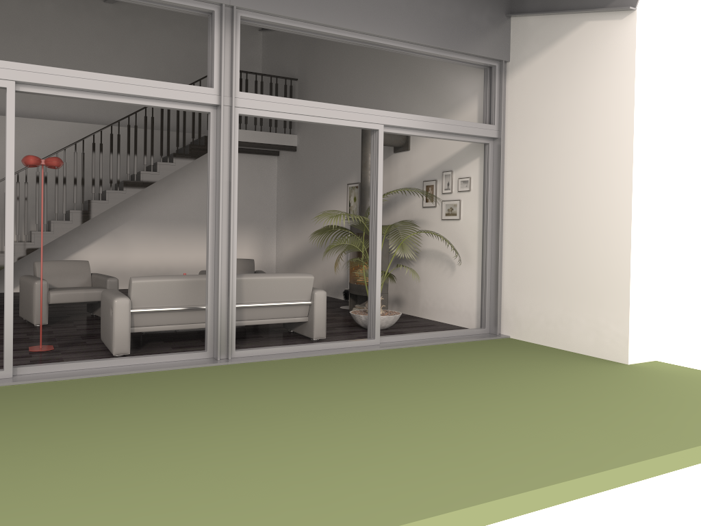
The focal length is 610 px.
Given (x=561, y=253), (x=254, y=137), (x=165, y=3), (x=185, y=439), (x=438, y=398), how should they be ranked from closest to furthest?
(x=185, y=439) < (x=438, y=398) < (x=165, y=3) < (x=561, y=253) < (x=254, y=137)

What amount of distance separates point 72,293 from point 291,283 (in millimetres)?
2775

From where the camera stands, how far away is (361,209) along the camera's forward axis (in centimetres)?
830

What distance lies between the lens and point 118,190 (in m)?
10.3

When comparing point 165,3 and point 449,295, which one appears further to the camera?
point 449,295

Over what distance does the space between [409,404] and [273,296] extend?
2391 mm

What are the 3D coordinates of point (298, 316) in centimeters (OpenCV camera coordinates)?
(-54, 80, 630)

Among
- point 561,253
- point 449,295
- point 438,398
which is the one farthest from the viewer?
point 449,295

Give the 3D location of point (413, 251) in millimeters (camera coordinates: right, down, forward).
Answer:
(872, 168, 8351)

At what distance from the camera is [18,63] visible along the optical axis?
448 cm

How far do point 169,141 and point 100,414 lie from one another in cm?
764

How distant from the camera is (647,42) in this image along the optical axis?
18.0ft

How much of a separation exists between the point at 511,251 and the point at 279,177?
6.85 metres

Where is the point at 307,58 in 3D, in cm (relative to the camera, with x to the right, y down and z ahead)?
(-82, -341, 1145)

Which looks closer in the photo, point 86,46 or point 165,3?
point 165,3

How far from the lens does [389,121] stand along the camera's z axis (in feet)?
19.9

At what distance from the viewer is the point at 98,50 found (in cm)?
1191

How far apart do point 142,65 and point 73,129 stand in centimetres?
229

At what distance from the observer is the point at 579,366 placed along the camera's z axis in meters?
5.31

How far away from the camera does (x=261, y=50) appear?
44.4 feet

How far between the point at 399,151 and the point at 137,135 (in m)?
4.72

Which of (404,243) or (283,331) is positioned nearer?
(283,331)

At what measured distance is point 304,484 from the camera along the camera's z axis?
2758 mm
